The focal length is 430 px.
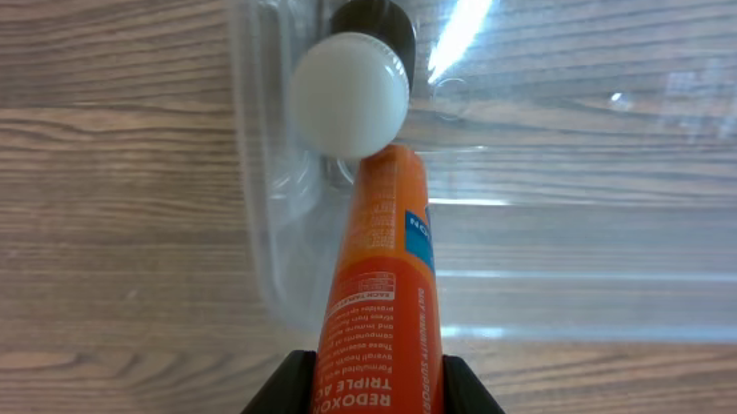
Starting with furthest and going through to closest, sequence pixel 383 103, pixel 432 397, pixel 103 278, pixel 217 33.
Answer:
1. pixel 103 278
2. pixel 217 33
3. pixel 383 103
4. pixel 432 397

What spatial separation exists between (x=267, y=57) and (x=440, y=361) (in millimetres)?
175

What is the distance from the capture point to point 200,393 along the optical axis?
0.299 meters

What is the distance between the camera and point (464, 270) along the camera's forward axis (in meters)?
0.257

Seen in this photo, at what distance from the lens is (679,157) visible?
0.744 ft

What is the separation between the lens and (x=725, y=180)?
0.758 ft

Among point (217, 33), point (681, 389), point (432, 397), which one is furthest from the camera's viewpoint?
point (681, 389)

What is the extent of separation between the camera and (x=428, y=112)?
22.1cm

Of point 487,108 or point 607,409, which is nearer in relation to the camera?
point 487,108

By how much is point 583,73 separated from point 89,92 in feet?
0.808

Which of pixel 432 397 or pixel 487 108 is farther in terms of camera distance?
pixel 487 108

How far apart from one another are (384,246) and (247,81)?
0.482ft

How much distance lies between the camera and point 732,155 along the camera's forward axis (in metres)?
0.225

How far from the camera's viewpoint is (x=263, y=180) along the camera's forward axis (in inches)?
9.32

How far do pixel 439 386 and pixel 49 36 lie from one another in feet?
0.791

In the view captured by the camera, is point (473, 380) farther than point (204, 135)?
No

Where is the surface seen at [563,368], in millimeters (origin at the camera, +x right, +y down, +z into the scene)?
(131, 108, 284)

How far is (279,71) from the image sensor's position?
8.46 inches

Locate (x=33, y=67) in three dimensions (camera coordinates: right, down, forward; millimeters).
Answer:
(-165, -69, 216)

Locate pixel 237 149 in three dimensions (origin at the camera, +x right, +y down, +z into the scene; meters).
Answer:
(-0.069, -0.030, 0.230)

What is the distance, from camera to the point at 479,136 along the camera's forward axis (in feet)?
0.739

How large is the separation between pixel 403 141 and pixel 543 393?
20.4cm

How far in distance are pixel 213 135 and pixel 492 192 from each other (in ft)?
0.498
